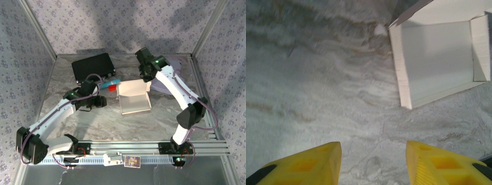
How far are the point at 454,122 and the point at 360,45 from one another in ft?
0.854

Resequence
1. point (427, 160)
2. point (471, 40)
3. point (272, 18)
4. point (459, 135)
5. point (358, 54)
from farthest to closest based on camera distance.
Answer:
point (459, 135), point (471, 40), point (358, 54), point (272, 18), point (427, 160)

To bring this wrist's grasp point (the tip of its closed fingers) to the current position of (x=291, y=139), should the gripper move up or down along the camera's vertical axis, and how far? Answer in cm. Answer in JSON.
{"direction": "down", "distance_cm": 2.7}

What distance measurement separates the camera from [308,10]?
18.8 cm

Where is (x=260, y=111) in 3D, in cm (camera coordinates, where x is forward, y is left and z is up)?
(18.1, 13.4, -2.3)

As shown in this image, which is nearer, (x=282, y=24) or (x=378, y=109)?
(x=282, y=24)

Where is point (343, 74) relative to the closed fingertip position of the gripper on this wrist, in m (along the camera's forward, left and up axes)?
(0.124, 0.041, 0.062)

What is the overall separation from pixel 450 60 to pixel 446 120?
4.89 inches

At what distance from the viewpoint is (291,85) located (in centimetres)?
19.2

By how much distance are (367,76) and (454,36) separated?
20.0 centimetres

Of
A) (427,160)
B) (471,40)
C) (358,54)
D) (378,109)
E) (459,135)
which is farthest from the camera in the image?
(459,135)

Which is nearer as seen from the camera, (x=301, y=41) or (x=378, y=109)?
(x=301, y=41)

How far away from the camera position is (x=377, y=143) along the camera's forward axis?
0.833 ft

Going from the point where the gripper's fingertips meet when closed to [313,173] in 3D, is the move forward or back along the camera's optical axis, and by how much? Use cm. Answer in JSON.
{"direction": "back", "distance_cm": 3.5}

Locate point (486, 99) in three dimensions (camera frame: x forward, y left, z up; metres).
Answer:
(0.361, -0.279, -0.016)

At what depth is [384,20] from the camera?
0.231 meters

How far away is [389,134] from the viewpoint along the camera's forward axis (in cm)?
26.1

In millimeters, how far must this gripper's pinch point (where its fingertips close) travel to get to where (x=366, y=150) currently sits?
165

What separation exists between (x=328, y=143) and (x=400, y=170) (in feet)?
0.792

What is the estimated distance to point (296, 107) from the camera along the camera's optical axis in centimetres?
19.7

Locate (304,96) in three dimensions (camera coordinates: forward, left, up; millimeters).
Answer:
(199, 88, -5)

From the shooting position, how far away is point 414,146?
8.0 cm

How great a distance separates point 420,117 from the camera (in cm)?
28.5

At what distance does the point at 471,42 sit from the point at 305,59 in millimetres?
328

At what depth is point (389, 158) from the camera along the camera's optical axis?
0.268m

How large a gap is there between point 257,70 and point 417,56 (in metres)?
0.235

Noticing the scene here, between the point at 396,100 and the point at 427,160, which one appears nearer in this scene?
the point at 427,160
